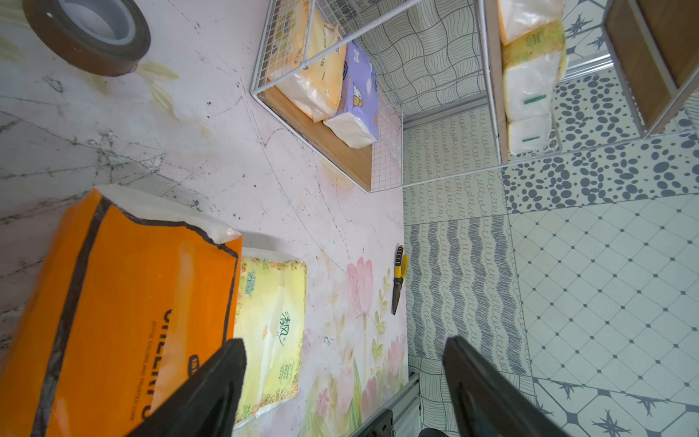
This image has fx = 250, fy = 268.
Operator: Figure out if the end effector must move up or down in its own image frame to point at the brown tape roll.
[A] up
[B] down
Robot: [A] up
Operator: How far should you strafe to line up with the pale yellow-green tissue box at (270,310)?
[A] left: 6.3 centimetres
[B] right: 6.3 centimetres
Robot: [A] left: 6.3 centimetres
Operator: Please say distance from gripper finger tip until the orange pack.
[A] 16.3 centimetres
[B] 10.0 centimetres
Robot: [B] 10.0 centimetres
Operator: Along the line the hand is pointing, how far ahead of the fingertips does the pale yellow-green tissue box lie?
[A] 8.7 centimetres
[B] 5.4 centimetres
[C] 2.1 centimetres
[D] 3.3 centimetres
Robot: [A] 8.7 centimetres
Operator: Advance the TCP 30 centimetres along its approach direction: would it remain short of the brown tape roll?
[A] No
[B] Yes
Robot: [A] No
Operator: Where's the brown tape roll relative to the claw, left or right?
[A] right
[B] left
Robot: [B] left
